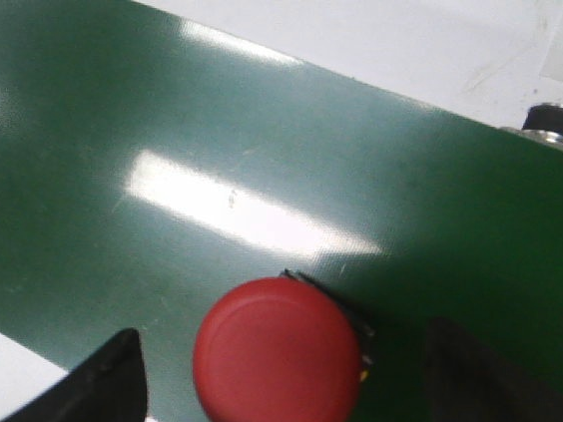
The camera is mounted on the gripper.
sideways offset the red button vs gripper -> Left 0.4 cm.
What is the depth value of the red button? -> 11.6 cm.
In the camera on the hand, the red button is how much up or down from the gripper center line? -> Up 0.2 cm.
